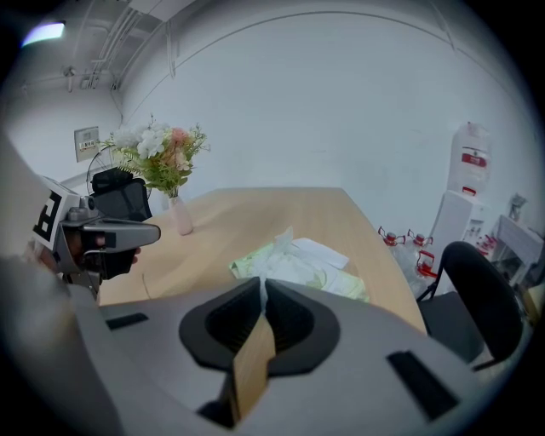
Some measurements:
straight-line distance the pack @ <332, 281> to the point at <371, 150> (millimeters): 866
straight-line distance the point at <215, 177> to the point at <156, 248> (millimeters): 868
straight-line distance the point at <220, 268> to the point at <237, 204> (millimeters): 394
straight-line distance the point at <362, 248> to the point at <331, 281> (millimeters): 193
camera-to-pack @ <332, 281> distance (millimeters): 128
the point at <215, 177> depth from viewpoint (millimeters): 1050
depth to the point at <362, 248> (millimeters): 254
